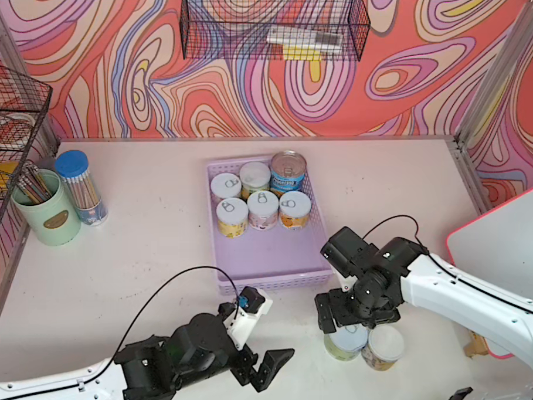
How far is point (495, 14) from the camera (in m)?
0.98
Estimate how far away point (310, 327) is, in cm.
88.6
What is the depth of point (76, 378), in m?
0.53
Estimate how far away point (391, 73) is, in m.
1.11
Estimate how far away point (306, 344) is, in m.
0.88
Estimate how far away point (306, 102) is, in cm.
118.3
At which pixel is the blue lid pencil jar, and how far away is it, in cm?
(73, 168), 90.1 cm
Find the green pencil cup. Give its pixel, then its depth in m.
(40, 197), 0.937 m
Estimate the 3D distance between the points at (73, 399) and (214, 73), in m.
0.80
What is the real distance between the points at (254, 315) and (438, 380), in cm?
45.1
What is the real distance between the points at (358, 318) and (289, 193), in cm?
36.8
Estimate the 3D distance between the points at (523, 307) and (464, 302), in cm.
5.9
